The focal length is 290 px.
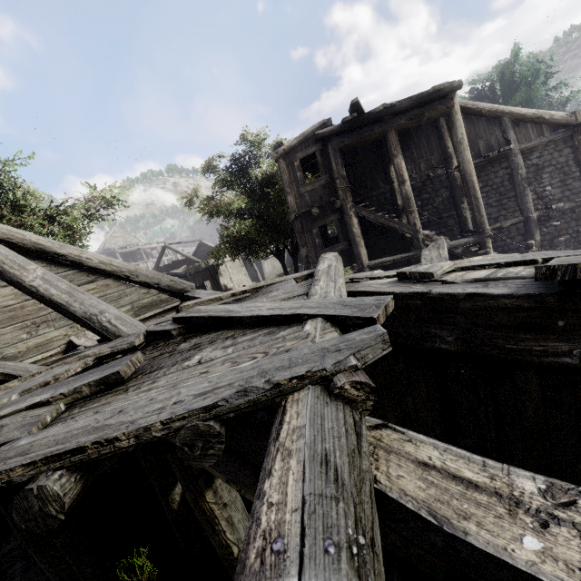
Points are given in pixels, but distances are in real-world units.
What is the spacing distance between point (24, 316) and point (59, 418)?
16.8 feet

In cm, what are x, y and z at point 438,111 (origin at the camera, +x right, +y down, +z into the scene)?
(539, -651, 1055)

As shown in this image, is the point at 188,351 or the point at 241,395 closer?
the point at 241,395

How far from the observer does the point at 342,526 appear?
2.76ft

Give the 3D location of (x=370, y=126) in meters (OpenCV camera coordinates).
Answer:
(3.06, -6.24, 11.05)

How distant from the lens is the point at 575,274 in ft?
7.36

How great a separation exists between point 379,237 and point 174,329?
1236 centimetres

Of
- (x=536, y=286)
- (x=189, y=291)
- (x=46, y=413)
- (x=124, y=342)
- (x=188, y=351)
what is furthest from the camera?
(x=189, y=291)

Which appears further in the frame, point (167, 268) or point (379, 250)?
point (167, 268)

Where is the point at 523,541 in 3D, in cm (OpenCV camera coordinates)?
(73, 79, 91)

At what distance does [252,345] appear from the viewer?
7.15 feet

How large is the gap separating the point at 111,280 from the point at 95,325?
9.72ft

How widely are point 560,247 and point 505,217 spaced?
2658 millimetres

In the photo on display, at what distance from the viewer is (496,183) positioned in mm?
12656

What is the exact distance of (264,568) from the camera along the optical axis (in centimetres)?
77

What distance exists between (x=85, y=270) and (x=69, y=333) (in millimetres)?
1353

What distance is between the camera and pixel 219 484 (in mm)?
3496

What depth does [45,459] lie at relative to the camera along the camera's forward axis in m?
1.38

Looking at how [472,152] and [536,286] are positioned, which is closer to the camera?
[536,286]

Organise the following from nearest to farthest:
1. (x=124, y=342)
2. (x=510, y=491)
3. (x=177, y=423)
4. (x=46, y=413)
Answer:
(x=510, y=491)
(x=177, y=423)
(x=46, y=413)
(x=124, y=342)

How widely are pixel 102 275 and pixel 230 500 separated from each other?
5377mm

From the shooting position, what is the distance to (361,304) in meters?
2.24

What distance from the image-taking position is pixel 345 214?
11875 mm
